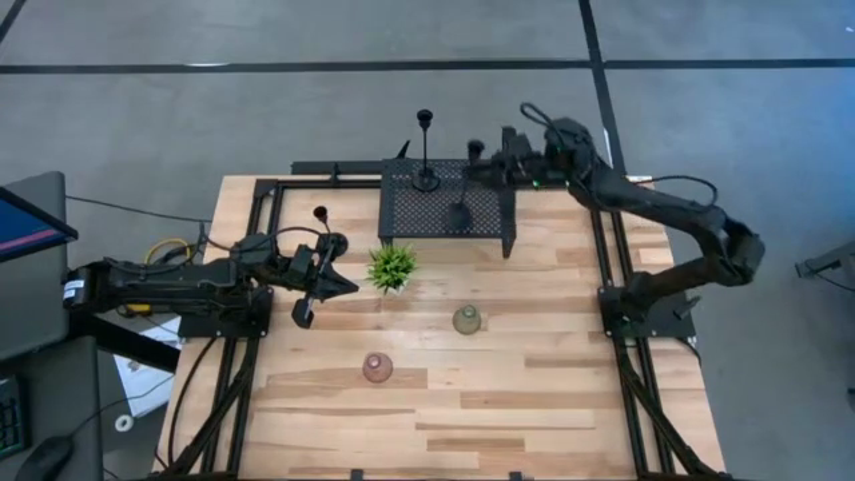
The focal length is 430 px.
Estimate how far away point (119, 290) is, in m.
0.773
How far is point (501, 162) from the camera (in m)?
0.804
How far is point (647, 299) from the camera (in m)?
0.885
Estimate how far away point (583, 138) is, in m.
0.702
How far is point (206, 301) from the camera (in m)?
0.894
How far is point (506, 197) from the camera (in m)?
0.747
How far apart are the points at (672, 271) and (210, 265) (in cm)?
89.5
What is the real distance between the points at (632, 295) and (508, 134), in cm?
43.2
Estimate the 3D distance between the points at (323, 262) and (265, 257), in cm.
10.7
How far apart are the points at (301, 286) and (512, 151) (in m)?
0.460
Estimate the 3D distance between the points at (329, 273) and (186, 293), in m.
0.320
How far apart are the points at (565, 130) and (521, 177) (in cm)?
11.0
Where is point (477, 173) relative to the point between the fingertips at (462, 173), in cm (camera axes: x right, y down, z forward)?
2.6, 0.3, -1.8
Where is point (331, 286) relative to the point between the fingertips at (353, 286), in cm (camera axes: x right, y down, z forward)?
-3.9, -0.1, -0.7
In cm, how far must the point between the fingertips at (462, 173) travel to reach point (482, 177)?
4.2
